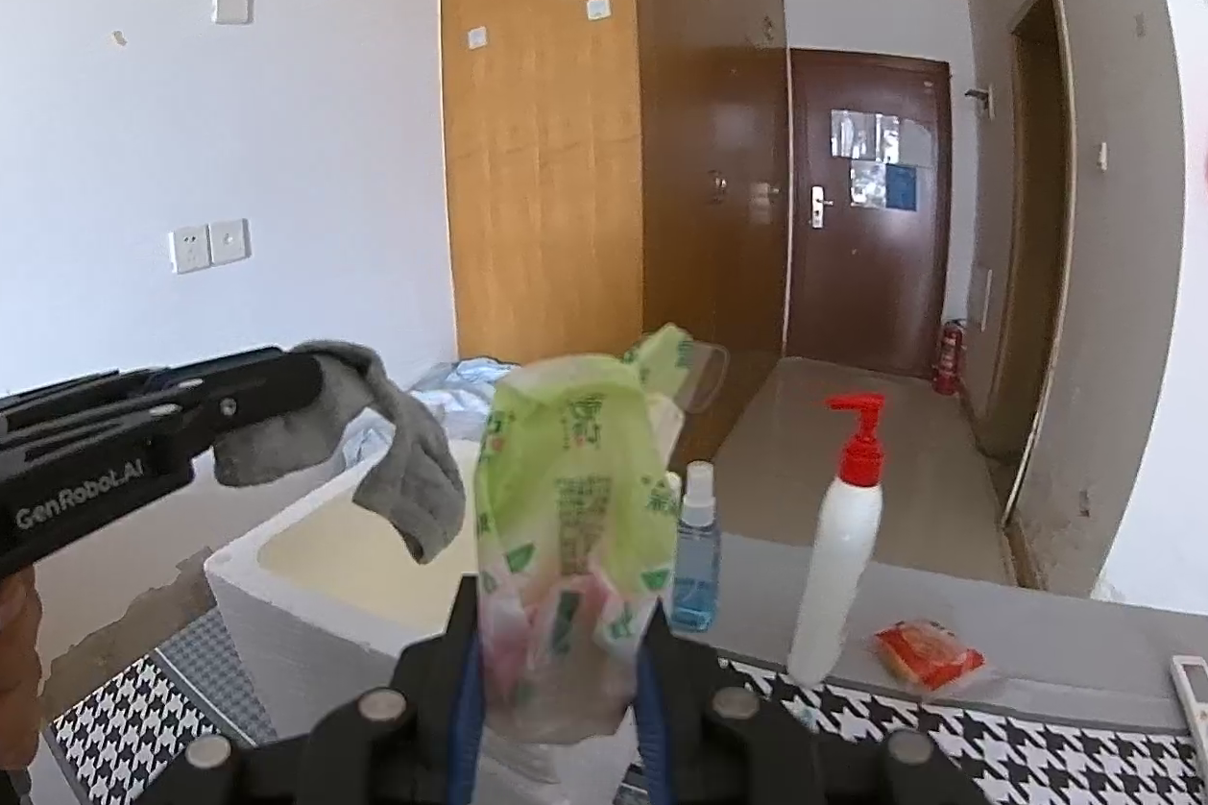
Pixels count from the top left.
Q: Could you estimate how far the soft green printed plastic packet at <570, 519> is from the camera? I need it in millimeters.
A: 101 millimeters from the camera.
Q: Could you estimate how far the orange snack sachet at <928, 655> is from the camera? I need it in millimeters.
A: 332 millimeters from the camera.
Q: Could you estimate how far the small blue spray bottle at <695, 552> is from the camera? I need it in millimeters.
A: 400 millimeters from the camera.
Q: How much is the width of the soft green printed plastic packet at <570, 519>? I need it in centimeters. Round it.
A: About 4 centimeters.
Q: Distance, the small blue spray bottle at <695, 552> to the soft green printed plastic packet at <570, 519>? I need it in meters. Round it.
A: That's roughly 0.32 meters.
